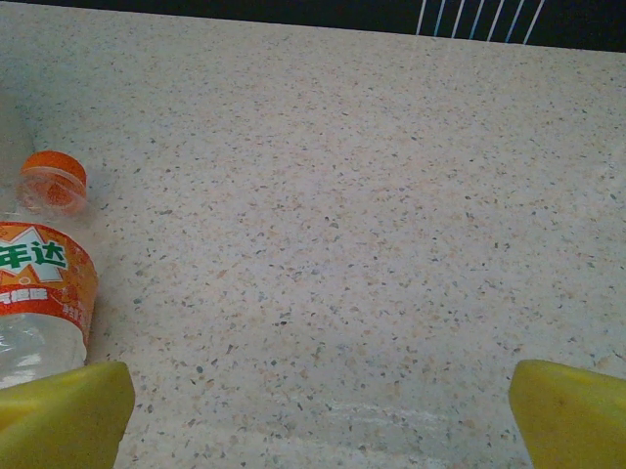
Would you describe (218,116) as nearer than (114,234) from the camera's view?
No

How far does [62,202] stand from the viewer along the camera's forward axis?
0.203 m

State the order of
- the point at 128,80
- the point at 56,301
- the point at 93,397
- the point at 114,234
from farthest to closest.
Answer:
the point at 128,80, the point at 114,234, the point at 56,301, the point at 93,397

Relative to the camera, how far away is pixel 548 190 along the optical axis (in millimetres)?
252

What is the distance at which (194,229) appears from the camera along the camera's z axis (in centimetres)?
22.2

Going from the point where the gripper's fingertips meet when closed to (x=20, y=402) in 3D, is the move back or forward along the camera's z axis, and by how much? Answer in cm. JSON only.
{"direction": "back", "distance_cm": 2.3}

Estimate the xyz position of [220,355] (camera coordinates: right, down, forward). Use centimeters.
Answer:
(-4.3, 5.3, 17.4)

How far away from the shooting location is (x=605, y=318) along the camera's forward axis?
19.2cm

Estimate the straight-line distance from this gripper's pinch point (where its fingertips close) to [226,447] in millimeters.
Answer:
84

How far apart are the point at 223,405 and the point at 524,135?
28.0 cm

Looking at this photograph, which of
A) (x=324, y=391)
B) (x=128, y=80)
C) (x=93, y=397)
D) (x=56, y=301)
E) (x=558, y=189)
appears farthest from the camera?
(x=128, y=80)

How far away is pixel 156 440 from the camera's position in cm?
15.2

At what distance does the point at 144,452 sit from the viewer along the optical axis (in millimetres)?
148

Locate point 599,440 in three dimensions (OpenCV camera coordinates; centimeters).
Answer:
(5.0, 3.5, 6.6)

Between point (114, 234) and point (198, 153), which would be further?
point (198, 153)

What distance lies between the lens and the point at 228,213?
9.05 inches

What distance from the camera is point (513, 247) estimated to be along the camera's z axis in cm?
21.9

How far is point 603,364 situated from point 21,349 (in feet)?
0.779

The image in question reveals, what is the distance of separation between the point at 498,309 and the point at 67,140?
0.986ft

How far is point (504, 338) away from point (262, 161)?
18.0 cm

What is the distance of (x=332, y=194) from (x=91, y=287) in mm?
142

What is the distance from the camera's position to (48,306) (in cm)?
13.4

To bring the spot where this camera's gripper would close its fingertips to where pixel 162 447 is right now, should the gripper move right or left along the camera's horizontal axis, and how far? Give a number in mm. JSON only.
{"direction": "left", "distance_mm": 61}

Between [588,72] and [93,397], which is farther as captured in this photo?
[588,72]

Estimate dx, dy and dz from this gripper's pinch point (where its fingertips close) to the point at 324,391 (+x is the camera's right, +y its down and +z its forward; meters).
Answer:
(0.003, 0.032, 0.073)

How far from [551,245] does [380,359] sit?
128 mm

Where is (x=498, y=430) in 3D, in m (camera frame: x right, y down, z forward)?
(0.076, 0.080, 0.157)
